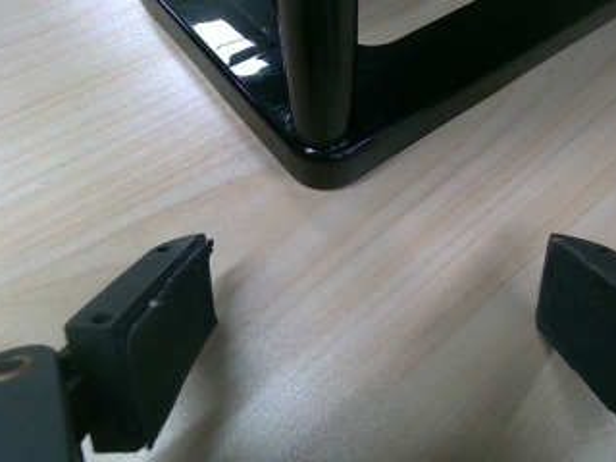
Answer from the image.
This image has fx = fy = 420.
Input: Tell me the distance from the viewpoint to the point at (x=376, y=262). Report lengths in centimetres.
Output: Approximately 10.9 centimetres
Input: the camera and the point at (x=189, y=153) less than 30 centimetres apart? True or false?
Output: True
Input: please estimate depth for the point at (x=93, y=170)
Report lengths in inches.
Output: Approximately 5.0 inches
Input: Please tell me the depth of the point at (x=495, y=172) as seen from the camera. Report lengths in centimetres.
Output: Approximately 12.1 centimetres
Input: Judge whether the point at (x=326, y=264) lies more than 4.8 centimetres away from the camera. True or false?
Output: True
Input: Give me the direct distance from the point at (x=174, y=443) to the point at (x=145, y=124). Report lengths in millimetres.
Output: Approximately 94 millimetres
